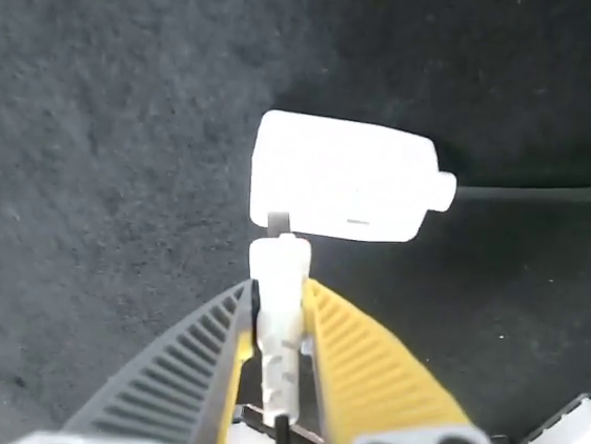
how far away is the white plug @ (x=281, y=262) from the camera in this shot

It's about 12.5 cm away.

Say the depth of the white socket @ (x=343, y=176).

Around 12.8 cm.

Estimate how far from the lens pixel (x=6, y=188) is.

Somewhere near 16.4 cm.

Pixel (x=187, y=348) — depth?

Pixel (x=187, y=348) sits about 10.2 cm away.

